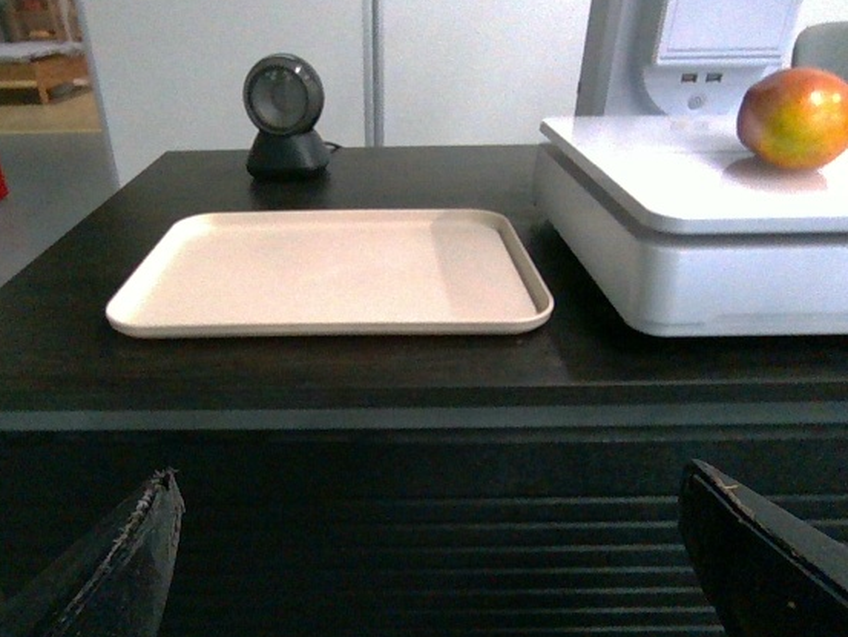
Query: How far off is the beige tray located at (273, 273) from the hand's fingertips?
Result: About 411 millimetres.
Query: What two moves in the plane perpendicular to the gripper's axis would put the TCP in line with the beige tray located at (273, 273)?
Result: 85 millimetres to the left / 129 millimetres down.
